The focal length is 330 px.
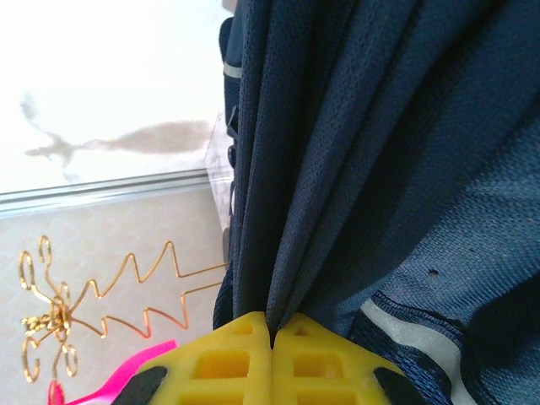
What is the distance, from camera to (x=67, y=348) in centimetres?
57.0

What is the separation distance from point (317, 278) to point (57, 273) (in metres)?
0.71

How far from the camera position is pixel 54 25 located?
1.144ft

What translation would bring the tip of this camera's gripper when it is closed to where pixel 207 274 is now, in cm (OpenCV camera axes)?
(-14.0, 11.8, 64.3)

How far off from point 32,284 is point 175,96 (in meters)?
0.45

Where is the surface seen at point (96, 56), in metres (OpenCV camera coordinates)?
(-0.212, -0.182, 0.402)

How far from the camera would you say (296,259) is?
7.7 cm

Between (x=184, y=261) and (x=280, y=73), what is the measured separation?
0.71 m

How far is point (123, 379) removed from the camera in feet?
1.53

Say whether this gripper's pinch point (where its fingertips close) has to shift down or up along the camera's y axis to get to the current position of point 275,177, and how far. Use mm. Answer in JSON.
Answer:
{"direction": "up", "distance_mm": 42}

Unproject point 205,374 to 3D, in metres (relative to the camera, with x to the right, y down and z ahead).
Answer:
(-0.014, 0.036, 0.071)

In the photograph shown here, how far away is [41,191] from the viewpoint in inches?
26.04

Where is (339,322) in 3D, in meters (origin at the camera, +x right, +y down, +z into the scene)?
(0.020, 0.034, 0.096)

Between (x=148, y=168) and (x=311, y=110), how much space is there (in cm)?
69.9

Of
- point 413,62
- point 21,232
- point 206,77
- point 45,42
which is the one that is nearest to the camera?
point 413,62

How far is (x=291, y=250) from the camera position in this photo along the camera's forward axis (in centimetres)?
7.6

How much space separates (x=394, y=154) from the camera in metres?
0.07

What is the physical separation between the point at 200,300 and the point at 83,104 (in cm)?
43.8

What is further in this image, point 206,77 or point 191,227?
point 191,227

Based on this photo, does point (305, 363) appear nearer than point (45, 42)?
Yes

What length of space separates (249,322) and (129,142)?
0.59 meters

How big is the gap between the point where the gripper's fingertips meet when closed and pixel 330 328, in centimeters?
1.7

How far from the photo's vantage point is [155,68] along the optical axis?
45.0 cm

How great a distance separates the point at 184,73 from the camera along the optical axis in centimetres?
47.8

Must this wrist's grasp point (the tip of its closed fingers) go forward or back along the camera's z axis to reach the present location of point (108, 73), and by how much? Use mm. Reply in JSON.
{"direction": "forward", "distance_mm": 340}

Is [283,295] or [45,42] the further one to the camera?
[45,42]

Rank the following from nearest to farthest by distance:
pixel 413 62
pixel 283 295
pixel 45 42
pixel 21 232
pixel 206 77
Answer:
pixel 413 62
pixel 283 295
pixel 45 42
pixel 206 77
pixel 21 232
